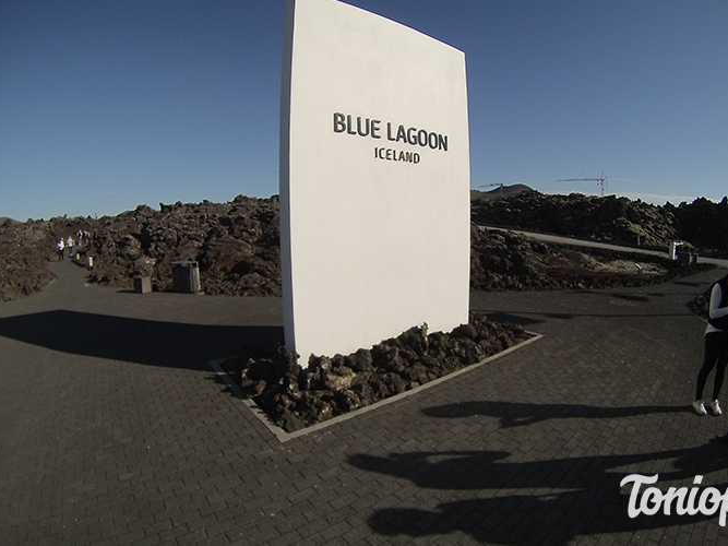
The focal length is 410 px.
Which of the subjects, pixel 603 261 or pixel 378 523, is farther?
pixel 603 261

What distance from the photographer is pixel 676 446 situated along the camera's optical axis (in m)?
5.10

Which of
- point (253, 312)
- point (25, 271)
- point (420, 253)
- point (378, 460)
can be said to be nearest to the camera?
point (378, 460)

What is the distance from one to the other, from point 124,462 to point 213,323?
6.53m

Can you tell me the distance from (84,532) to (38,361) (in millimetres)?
6306

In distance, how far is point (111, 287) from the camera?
57.2 ft

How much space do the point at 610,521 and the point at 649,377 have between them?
4379mm

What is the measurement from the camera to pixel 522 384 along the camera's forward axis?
6975mm

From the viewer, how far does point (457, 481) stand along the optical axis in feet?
14.7

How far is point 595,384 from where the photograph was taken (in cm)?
695

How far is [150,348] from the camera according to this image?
9.19 meters

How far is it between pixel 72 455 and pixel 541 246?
2033cm

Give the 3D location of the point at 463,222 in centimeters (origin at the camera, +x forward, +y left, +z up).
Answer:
(917, -220, 112)

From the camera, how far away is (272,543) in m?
3.70

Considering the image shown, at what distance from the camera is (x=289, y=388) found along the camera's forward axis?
20.9ft

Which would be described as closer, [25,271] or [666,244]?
[25,271]

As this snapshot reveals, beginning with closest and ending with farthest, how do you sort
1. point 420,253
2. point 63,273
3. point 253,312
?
point 420,253 < point 253,312 < point 63,273

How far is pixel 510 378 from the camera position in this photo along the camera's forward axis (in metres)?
7.26

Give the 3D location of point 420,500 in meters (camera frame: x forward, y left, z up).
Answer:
(4.20, -0.58, -2.31)

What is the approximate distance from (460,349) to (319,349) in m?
2.78

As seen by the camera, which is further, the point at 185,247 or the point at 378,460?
the point at 185,247

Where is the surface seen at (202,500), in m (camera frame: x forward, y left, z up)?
(4.27, 1.67, -2.35)

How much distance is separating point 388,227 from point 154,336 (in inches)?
257
